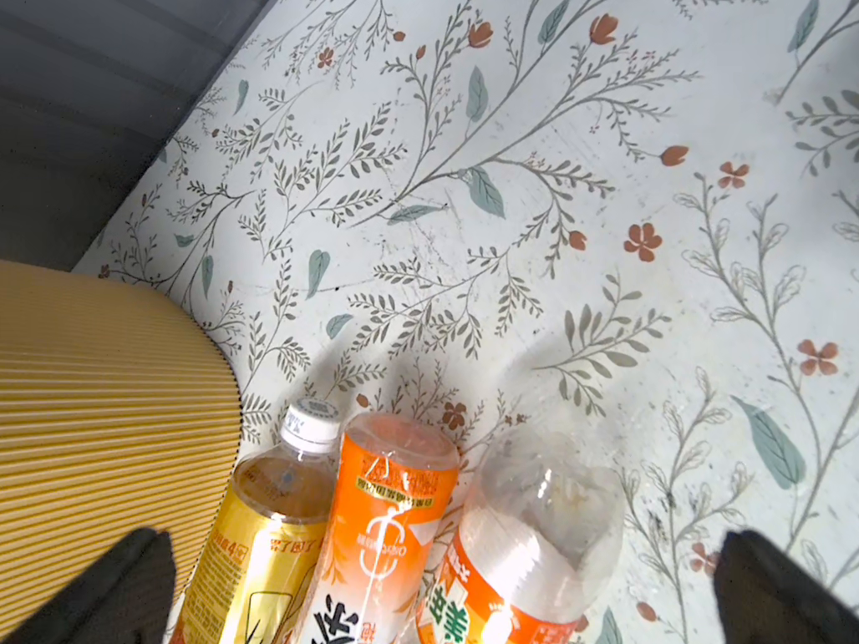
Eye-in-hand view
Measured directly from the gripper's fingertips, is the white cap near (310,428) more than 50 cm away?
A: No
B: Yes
A
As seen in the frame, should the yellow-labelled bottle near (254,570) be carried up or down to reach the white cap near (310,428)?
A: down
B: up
B
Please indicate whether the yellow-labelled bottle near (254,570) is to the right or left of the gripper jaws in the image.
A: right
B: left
B
